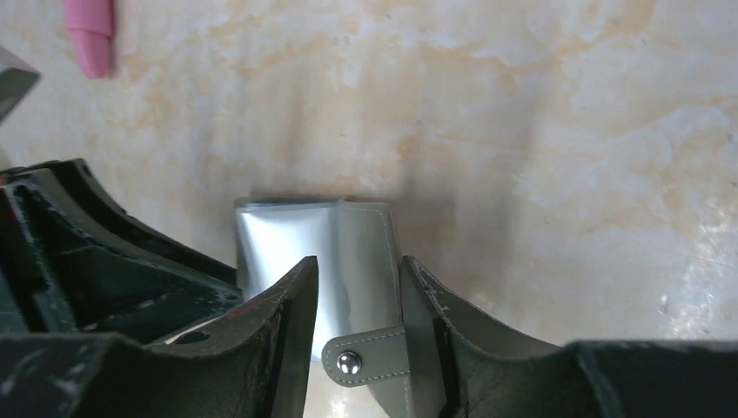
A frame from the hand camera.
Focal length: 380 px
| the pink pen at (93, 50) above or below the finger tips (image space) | above |
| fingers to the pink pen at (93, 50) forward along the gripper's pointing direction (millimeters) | 226 |
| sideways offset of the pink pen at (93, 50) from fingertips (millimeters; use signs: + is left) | 227 |
